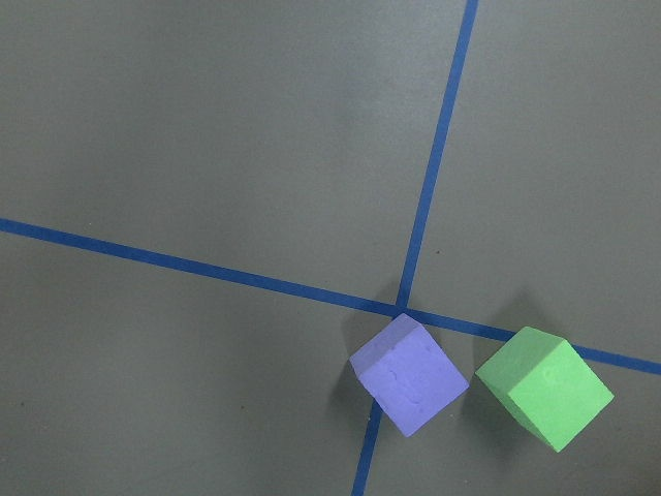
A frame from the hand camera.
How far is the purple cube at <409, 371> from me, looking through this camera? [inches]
13.5 inches

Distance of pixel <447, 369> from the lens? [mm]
345 millimeters

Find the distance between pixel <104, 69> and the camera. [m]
0.379 meters

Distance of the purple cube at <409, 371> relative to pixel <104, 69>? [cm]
33.2 centimeters

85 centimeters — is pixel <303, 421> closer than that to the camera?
Yes

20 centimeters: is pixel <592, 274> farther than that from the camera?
Yes

